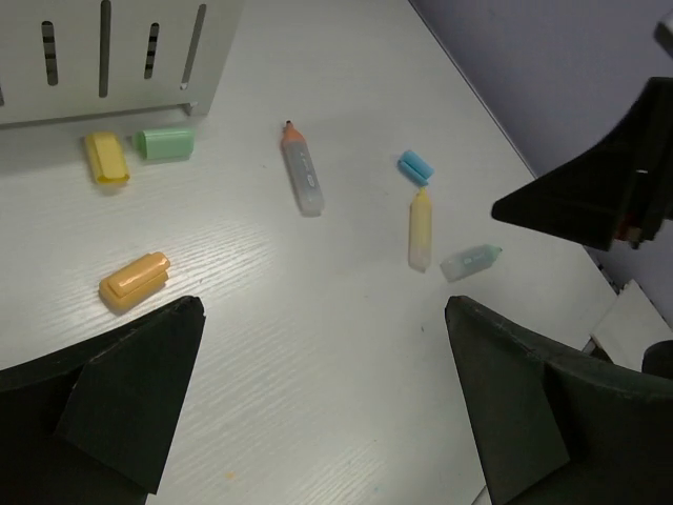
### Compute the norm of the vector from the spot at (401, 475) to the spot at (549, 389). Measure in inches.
It's about 11 inches.

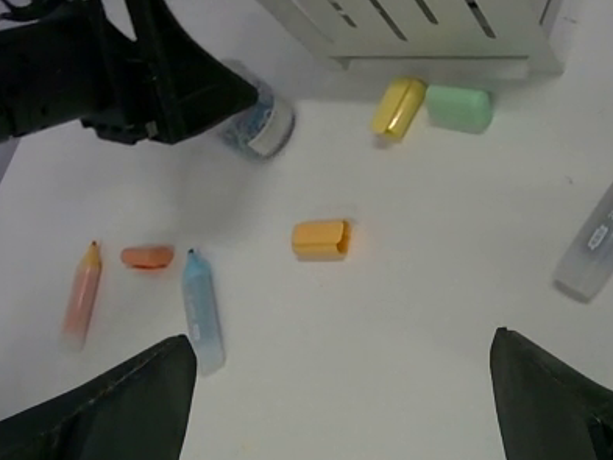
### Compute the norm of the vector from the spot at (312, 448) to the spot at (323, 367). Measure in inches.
It's about 2 inches.

